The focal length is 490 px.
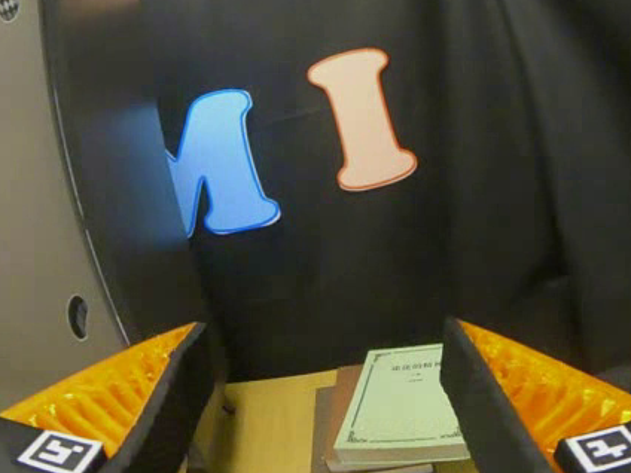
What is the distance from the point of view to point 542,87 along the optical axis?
670 mm

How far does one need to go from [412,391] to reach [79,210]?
0.463 m

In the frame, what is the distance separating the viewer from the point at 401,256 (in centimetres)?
87.3

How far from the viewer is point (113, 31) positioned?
45.5 centimetres

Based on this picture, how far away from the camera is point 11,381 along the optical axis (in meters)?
0.233

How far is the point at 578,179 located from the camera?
670 millimetres

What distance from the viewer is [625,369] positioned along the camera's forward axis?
2.158 ft

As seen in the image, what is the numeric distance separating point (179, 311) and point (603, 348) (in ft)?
2.204

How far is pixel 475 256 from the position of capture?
33.39 inches

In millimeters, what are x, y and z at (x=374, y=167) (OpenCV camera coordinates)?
(105, -139, 839)

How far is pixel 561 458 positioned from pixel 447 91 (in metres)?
0.826

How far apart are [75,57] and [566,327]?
33.85 inches

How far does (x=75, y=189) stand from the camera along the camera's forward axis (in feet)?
1.161

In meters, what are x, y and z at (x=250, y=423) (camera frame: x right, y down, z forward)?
(-0.104, 0.358, 0.737)

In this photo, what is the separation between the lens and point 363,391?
24.25 inches

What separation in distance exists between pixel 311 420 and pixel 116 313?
453mm

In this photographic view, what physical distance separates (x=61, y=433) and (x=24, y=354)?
0.701 feet

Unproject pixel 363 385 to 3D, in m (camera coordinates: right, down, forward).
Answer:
(0.064, 0.236, 0.628)
